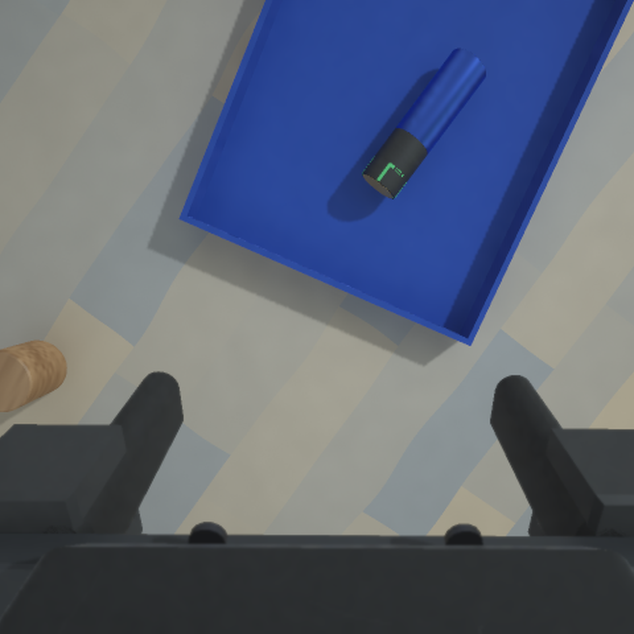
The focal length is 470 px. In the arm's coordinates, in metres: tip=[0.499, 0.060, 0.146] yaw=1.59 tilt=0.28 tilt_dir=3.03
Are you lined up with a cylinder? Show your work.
Cylinder: at (16, 375)
Where the gripper would land: (329, 328)
Offset right in the picture ≈ -0.129 m
Offset up in the picture ≈ -0.016 m
Picture right, in the arm's axes = (cos(yaw), sin(yaw)) = (cos(1.59), sin(1.59)) = (-0.019, 1.000)
Picture up, in the arm's axes = (-sin(yaw), cos(yaw)) = (-1.000, -0.019)
Move = offset right · picture right + offset up · picture up = -0.129 · (-0.019, 1.000) + (-0.016) · (-1.000, -0.019) = (0.018, -0.129) m
New position = tip + move = (0.499, 0.060) + (0.018, -0.129) = (0.517, -0.069) m
Distance to move = √(0.018² + (-0.129)²) = 0.130 m
Lined up (within 0.02 m)? 0.130 ≥ 0.02, so no
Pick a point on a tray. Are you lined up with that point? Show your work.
Tray: at (348, 105)
Where the gripper would land: (329, 328)
Offset right in the picture ≈ 0.008 m
Offset up in the picture ≈ 0.103 m
Picture right, in the arm's axes = (cos(yaw), sin(yaw)) = (cos(1.59), sin(1.59)) = (-0.019, 1.000)
Picture up, in the arm's axes = (-sin(yaw), cos(yaw)) = (-1.000, -0.019)
Move = offset right · picture right + offset up · picture up = 0.008 · (-0.019, 1.000) + 0.103 · (-1.000, -0.019) = (-0.103, 0.006) m
New position = tip + move = (0.499, 0.060) + (-0.103, 0.006) = (0.396, 0.066) m
Distance to move = √((-0.103)² + 0.006²) = 0.103 m
Lined up (within 0.02 m)? 0.103 ≥ 0.02, so no
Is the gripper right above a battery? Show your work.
Battery: at (424, 123)
Where the gripper would land: (329, 328)
Offset right in the picture ≈ 0.039 m
Offset up in the picture ≈ 0.090 m
Picture right, in the arm's axes = (cos(yaw), sin(yaw)) = (cos(1.59), sin(1.59)) = (-0.019, 1.000)
Picture up, in the arm's axes = (-sin(yaw), cos(yaw)) = (-1.000, -0.019)
Move = offset right · picture right + offset up · picture up = 0.039 · (-0.019, 1.000) + 0.090 · (-1.000, -0.019) = (-0.091, 0.037) m
New position = tip + move = (0.499, 0.060) + (-0.091, 0.037) = (0.408, 0.097) m
Distance to move = √((-0.091)² + 0.037²) = 0.098 m
Lined up (within 0.02 m)? 0.098 ≥ 0.02, so no
